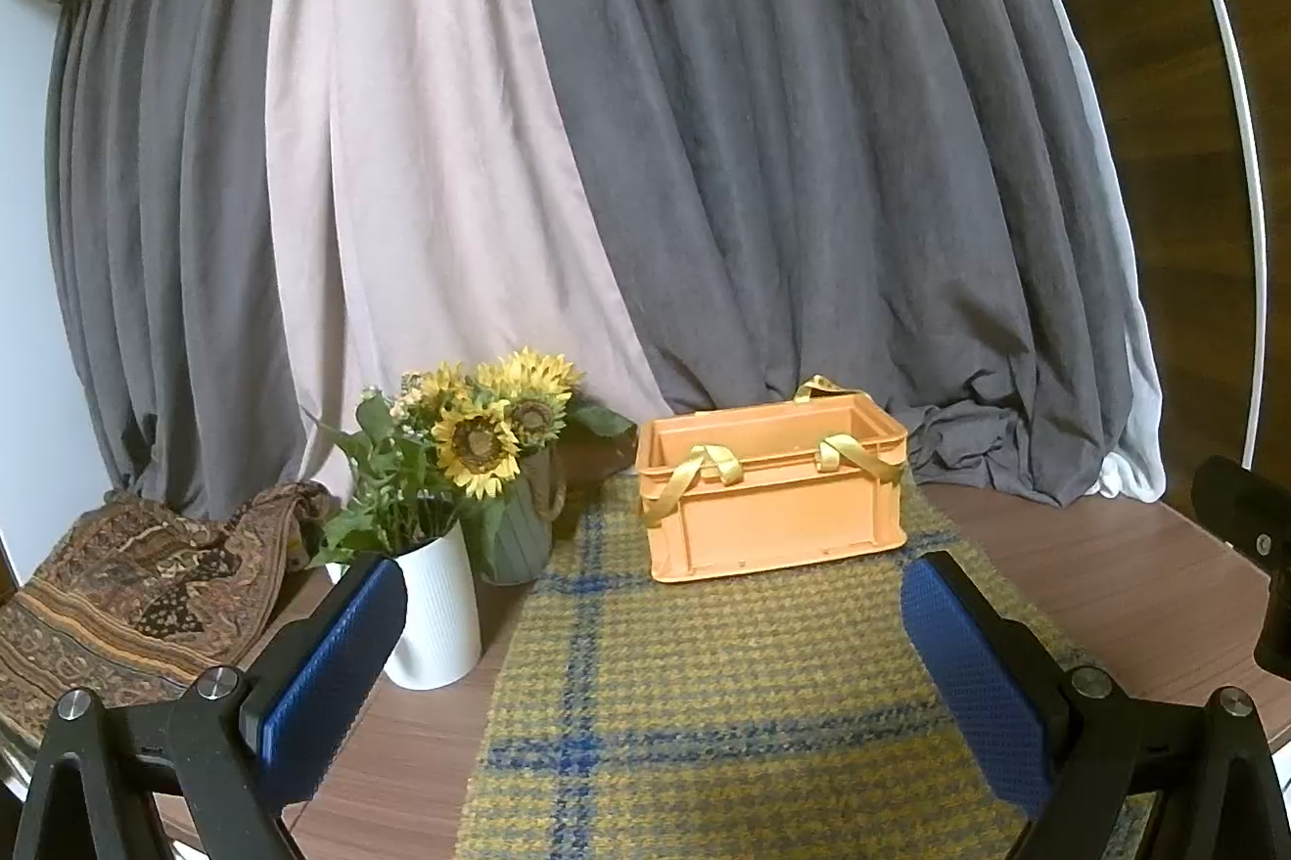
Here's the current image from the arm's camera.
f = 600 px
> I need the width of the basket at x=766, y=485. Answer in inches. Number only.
11.0
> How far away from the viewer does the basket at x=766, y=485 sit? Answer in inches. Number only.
24.0
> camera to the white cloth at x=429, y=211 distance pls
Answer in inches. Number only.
28.4
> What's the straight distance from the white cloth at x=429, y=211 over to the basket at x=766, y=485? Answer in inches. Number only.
21.1
